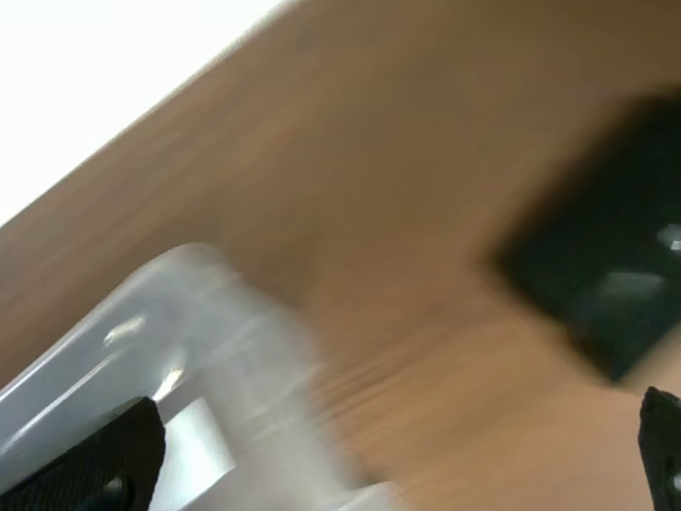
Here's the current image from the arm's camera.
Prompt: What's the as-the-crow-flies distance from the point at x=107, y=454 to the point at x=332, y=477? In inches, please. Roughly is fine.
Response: Approximately 13 inches.

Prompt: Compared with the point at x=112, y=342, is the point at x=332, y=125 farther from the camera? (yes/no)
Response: Yes.

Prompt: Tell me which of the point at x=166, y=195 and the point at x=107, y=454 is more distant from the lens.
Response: The point at x=166, y=195.

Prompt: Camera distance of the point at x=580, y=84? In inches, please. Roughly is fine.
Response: Approximately 14 inches.

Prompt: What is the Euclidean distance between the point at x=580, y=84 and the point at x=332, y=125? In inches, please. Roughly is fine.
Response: Approximately 9 inches.

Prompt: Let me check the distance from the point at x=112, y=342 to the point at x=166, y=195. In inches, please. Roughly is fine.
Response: Approximately 7 inches.

